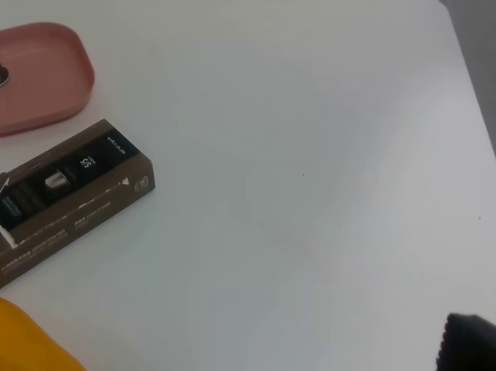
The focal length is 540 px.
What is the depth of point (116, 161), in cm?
43.2
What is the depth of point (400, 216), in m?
0.436
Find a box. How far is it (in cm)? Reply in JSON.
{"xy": [54, 202], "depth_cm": 40.9}
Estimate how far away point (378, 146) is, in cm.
48.1
